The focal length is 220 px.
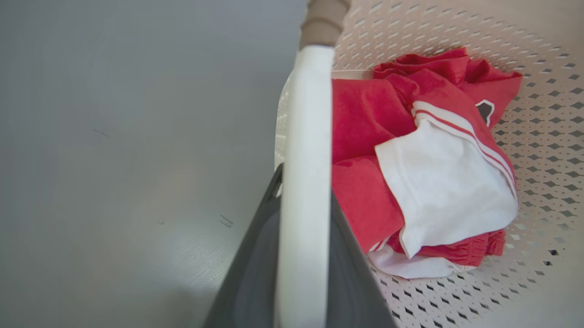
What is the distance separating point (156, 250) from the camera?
224 millimetres

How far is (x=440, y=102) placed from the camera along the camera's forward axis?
15.8cm

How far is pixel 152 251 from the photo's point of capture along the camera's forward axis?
22.4 centimetres
